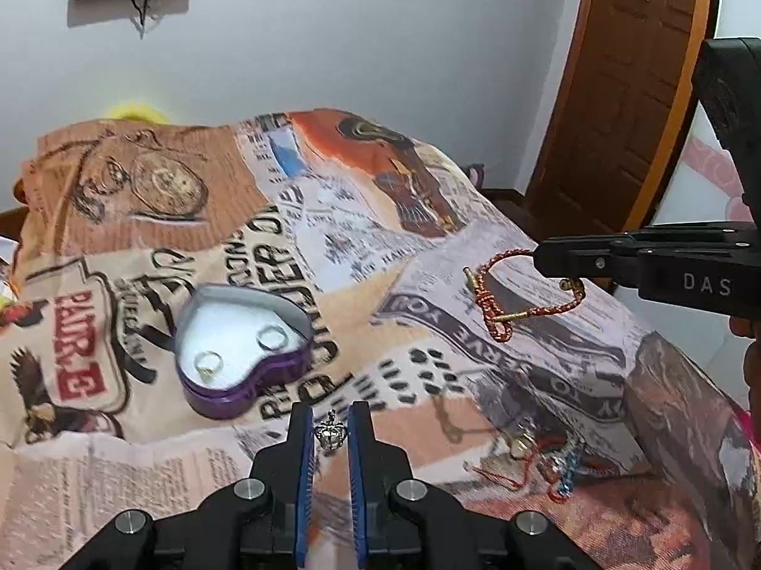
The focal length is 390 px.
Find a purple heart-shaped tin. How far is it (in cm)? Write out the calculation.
Pixel: (244, 346)
Endpoints: (174, 347), (311, 361)
Apparent size = sqrt((311 - 174)^2 + (361 - 347)^2) = 138 px
True size ≈ 9.8 cm
Distance = focal length * true size / apparent size = 390 * 9.8 / 138 = 27.7 cm
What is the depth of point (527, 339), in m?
0.283
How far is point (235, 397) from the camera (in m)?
0.235
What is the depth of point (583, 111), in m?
1.492
